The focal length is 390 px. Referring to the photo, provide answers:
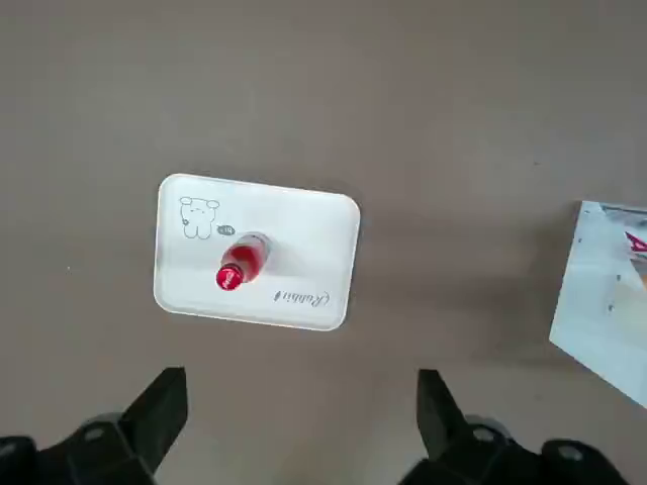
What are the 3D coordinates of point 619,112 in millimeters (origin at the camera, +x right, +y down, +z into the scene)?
(445, -205, 588)

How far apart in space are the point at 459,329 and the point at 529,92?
38.3 centimetres

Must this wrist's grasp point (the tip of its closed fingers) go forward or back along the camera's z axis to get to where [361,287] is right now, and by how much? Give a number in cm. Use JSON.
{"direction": "forward", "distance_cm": 47.6}

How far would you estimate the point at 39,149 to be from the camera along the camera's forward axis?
22.97 inches

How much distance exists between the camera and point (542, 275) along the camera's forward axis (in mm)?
633

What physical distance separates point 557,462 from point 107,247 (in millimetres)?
659

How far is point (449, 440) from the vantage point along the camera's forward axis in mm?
104

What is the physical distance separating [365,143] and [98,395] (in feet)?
1.993

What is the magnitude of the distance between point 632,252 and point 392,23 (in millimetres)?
460

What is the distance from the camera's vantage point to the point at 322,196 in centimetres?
60.0

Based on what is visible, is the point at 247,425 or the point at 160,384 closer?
the point at 160,384

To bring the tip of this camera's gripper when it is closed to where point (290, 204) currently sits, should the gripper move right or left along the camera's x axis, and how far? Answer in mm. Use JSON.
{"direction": "left", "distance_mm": 45}

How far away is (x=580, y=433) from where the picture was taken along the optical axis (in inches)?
27.13

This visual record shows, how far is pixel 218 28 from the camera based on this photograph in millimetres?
557

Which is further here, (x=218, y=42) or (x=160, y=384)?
(x=218, y=42)

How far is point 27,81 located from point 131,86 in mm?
150

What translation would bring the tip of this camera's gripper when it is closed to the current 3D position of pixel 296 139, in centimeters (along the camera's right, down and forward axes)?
(-3.4, -21.3, 43.2)

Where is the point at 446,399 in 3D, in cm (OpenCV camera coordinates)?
(3.5, 4.4, 11.2)

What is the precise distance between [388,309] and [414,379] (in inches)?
5.28

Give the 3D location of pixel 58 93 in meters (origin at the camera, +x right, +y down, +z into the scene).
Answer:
(-0.391, -0.227, 0.570)

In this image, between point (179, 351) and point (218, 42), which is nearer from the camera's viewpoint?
point (218, 42)

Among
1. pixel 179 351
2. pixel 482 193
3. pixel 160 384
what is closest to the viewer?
pixel 160 384

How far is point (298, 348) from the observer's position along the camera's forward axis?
649mm

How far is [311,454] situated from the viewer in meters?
0.688

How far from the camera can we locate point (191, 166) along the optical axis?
0.592 meters

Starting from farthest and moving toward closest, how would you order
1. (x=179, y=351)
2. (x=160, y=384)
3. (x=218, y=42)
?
(x=179, y=351), (x=218, y=42), (x=160, y=384)

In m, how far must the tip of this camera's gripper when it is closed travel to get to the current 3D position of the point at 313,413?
0.568
